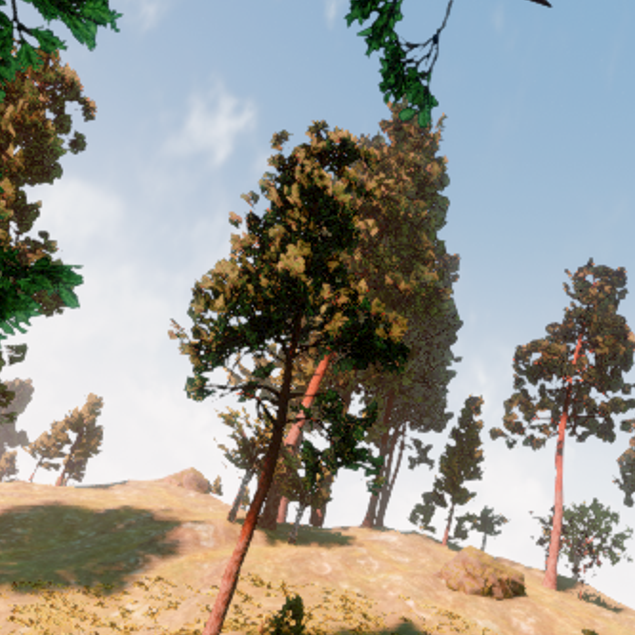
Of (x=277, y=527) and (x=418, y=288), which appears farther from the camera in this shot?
(x=418, y=288)

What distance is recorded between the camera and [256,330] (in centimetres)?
2157

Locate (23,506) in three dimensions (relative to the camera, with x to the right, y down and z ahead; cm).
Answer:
(-2383, 1561, 4897)

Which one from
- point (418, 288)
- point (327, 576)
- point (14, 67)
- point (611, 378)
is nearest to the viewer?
point (14, 67)

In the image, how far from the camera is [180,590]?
1365 inches

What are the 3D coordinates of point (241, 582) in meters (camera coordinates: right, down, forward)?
(-4.58, 16.17, 35.40)

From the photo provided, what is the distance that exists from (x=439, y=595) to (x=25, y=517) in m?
31.6

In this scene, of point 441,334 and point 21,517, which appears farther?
point 441,334

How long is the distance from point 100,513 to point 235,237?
3512 centimetres

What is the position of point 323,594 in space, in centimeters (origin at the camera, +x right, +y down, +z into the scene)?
(39, 1692, 3529)

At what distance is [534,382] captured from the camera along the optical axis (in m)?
61.3

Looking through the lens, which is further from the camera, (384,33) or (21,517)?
(21,517)

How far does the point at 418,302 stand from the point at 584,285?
2218 centimetres

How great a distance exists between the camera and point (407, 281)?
59375mm

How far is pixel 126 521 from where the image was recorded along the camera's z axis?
47.3 metres

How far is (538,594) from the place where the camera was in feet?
143

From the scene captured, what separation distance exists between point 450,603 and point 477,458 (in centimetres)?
2569

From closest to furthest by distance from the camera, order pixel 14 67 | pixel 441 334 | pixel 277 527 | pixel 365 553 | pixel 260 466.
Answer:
pixel 14 67
pixel 365 553
pixel 260 466
pixel 277 527
pixel 441 334

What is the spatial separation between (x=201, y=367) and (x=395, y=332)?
25.1ft

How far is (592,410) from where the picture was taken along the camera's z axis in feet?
196

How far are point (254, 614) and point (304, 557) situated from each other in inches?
376

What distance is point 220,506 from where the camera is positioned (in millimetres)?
62789

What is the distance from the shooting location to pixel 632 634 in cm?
3916
